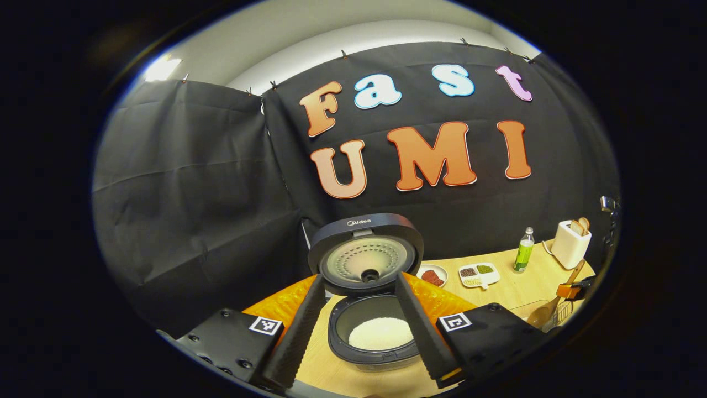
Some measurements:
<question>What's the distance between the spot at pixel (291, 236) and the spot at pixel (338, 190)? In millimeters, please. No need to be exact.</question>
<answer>~460 mm.</answer>
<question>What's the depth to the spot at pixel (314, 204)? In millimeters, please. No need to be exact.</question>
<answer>~1138 mm.</answer>
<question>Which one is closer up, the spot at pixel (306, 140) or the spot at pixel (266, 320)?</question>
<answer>The spot at pixel (266, 320).</answer>
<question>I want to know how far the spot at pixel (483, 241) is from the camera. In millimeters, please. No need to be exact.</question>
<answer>~678 mm.</answer>
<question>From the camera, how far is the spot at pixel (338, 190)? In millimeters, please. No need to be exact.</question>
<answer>~985 mm.</answer>
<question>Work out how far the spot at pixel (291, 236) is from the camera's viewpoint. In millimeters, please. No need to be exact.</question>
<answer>~1063 mm.</answer>
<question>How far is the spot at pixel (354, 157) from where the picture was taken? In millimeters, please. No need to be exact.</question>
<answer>~863 mm.</answer>
